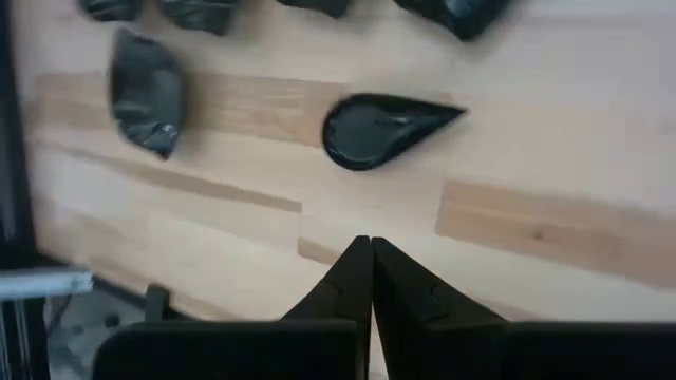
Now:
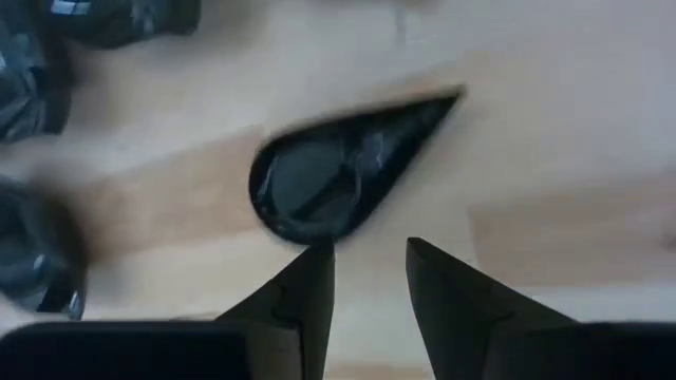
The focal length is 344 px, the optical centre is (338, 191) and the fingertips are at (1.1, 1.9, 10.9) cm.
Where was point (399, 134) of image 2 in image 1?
[424, 120]
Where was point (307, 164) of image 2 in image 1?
[366, 119]
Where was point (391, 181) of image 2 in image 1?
[409, 145]
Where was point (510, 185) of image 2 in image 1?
[473, 174]
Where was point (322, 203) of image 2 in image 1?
[362, 146]
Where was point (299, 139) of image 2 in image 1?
[368, 102]
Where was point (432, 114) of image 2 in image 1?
[448, 116]
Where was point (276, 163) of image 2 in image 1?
[349, 110]
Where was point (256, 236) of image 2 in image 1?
[313, 151]
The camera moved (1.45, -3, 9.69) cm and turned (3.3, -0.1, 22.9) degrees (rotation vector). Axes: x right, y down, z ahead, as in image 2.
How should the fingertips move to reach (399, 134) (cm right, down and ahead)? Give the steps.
In image 1: (424, 120)
Lens distortion: small
With the camera's turn undone = (424, 120) rotated by (-3.3, 0.1, -22.9) degrees = (393, 112)
Disparity in y = 112 - 134 = -22 px
Pixels from centre = 112 - 191 = -79 px
Depth = (focal length * move down - pixels from centre * move ahead) / disparity = (344 * (-3) - (-79) * 9.69) / (-22) = (-1032 - (-765.51)) / (-22) = -266.49 / (-22) = 12.1 cm
Right of the camera = (x - centre x) * depth / focal length = (399 - 338) * 12.1 / 344 = 2.1 cm
Down from the camera = (y - centre y) * depth / focal length = (134 - 191) * 12.1 / 344 = -2.0 cm
From the fingertips = (right, down, depth) - fingertips = (2.1, -2.0, 12.1) - (1.1, 1.9, 10.9) = (1.0, -3.9, 1.2) cm
Would closing now pinch that exact spot? no
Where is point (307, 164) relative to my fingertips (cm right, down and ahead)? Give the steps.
In image 1: (366, 119)
Lens distortion: small
With the camera's turn undone = (366, 119) rotated by (-3.3, 0.1, -22.9) degrees = (340, 134)
Disparity in x = 340 - 307 = 33 px
Pixels from centre = 340 - 338 = 2 px
Depth = (focal length * move right - pixels from centre * move ahead) / disparity = (344 * 1.45 - 2 * 9.69) / 33 = (498.8 - 19.38) / 33 = 479.42 / 33 = 14.5 cm
Right of the camera = (x - centre x) * depth / focal length = (307 - 338) * 14.5 / 344 = -1.3 cm
Down from the camera = (y - centre y) * depth / focal length = (164 - 191) * 14.5 / 344 = -1.1 cm
From the fingertips = (right, down, depth) - fingertips = (-1.3, -1.1, 14.5) - (1.1, 1.9, 10.9) = (-2.4, -3.0, 3.6) cm
Would closing now pinch that exact spot? no
